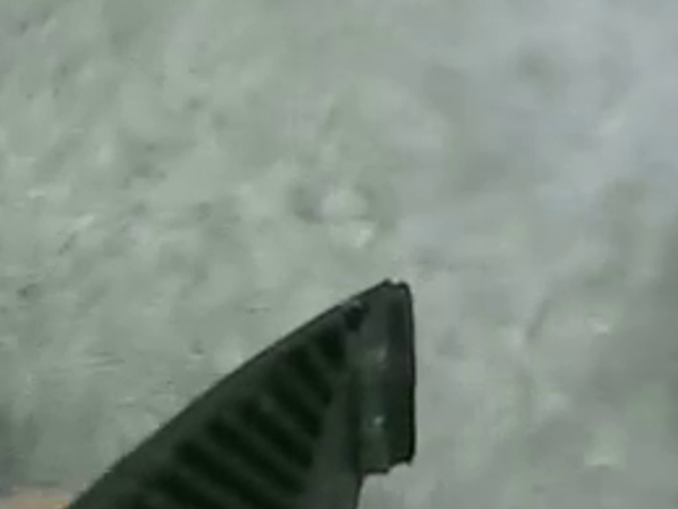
Using depth, how far is point (89, 69) from point (40, 254)?
(A) 38 mm
(B) 72 mm
(C) 10 mm
(D) 20 mm
(A) 38 mm
Guess how far point (29, 152) is from the lens.
(A) 235 mm
(B) 120 mm
(A) 235 mm
Estimate depth: point (89, 69).
(A) 356 mm
(B) 230 mm
(B) 230 mm
